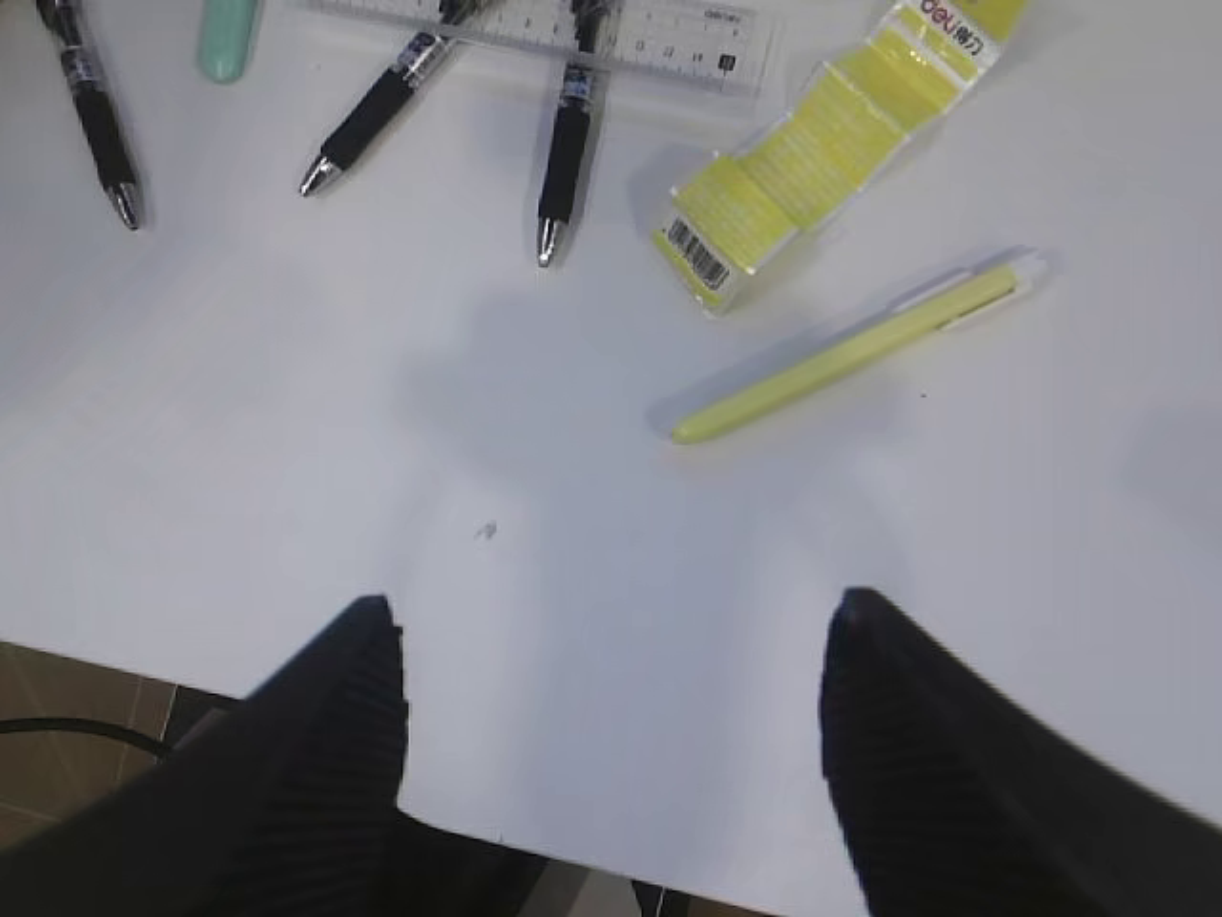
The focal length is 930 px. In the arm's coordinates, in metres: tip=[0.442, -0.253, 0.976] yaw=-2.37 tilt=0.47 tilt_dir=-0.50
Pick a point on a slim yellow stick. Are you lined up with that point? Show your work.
Slim yellow stick: at (860, 352)
Spot straight below the gripper: (681, 511)
Offset right in the image ≈ 0.057 m
Offset up in the image ≈ 0.051 m
Image right, in the arm's axes = (cos(yaw), sin(yaw)) = (cos(-2.37), sin(-2.37)) = (-0.717, -0.697)
Image up, in the arm's axes = (-sin(yaw), cos(yaw)) = (0.697, -0.717)
Move = offset right · image right + offset up · image up = 0.057 · (-0.717, -0.697) + 0.051 · (0.697, -0.717) = (-0.005, -0.076) m
New position = tip + move = (0.442, -0.253) + (-0.005, -0.076) = (0.437, -0.329) m
Length of the move = √((-0.005)² + (-0.076)²) = 0.076 m
Lined up (within 0.02 m)? 0.076 ≥ 0.02, so no
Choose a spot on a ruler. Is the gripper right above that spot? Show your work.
Ruler: at (631, 29)
Spot straight below the gripper: (681, 511)
Offset right in the image ≈ -0.017 m
Offset up in the image ≈ 0.163 m
Image right, in the arm's axes = (cos(yaw), sin(yaw)) = (cos(-2.37), sin(-2.37)) = (-0.717, -0.697)
Image up, in the arm's axes = (-sin(yaw), cos(yaw)) = (0.697, -0.717)
Move = offset right · image right + offset up · image up = -0.017 · (-0.717, -0.697) + 0.163 · (0.697, -0.717) = (0.126, -0.105) m
New position = tip + move = (0.442, -0.253) + (0.126, -0.105) = (0.568, -0.358) m
Length of the move = √(0.126² + (-0.105)²) = 0.164 m
Lined up (within 0.02 m)? 0.164 ≥ 0.02, so no
